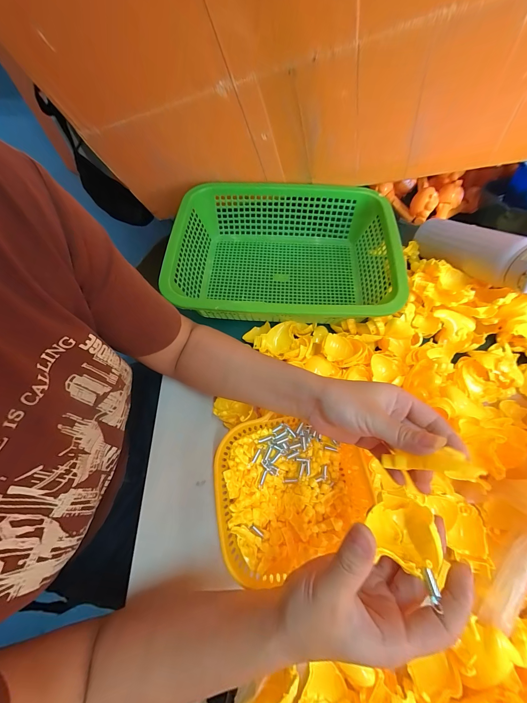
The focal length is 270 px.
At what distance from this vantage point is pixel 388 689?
244 millimetres

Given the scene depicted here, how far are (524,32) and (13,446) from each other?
0.606 metres

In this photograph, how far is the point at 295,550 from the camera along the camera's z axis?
28.9cm

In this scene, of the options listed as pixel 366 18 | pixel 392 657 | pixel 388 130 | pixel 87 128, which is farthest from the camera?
pixel 388 130

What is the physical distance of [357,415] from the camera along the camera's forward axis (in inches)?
9.16

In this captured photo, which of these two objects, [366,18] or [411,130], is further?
[411,130]

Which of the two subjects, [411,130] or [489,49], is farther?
[411,130]

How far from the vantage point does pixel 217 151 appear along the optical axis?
42.7 centimetres

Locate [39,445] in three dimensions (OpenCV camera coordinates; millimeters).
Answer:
(-183, 76, 218)

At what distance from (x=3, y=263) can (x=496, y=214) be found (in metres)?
0.709

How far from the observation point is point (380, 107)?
40.0 cm

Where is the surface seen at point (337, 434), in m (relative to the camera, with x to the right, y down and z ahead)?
(0.074, 0.083, 0.267)

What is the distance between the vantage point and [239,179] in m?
0.467

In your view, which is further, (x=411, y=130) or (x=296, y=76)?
(x=411, y=130)

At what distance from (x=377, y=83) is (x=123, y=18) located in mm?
303

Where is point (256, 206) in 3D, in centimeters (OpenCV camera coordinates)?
(-1.2, -26.6, 48.8)

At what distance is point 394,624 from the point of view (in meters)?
0.178

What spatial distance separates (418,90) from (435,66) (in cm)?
4.1

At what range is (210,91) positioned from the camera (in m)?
0.347

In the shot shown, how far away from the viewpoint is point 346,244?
1.713 feet

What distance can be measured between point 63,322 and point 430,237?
53.9 centimetres

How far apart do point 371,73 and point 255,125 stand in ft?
0.508

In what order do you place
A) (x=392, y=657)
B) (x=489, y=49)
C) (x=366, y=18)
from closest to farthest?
(x=392, y=657) < (x=366, y=18) < (x=489, y=49)
